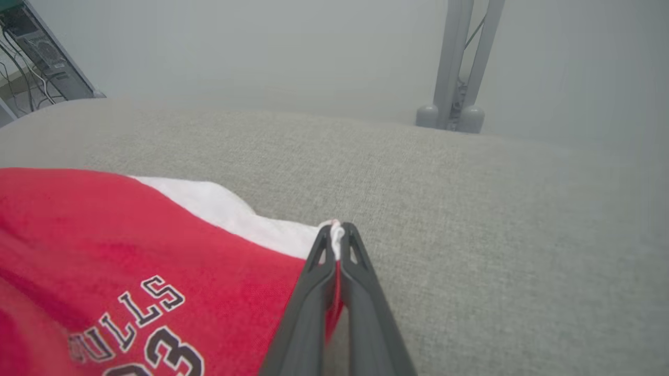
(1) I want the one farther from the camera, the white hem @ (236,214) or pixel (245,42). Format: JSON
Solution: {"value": "pixel (245,42)"}
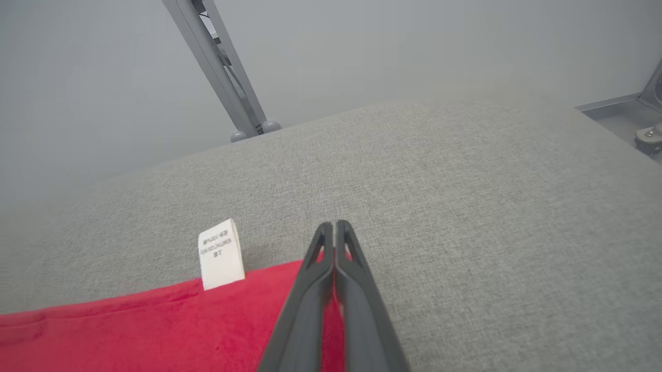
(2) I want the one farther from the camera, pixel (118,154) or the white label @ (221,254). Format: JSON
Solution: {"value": "pixel (118,154)"}
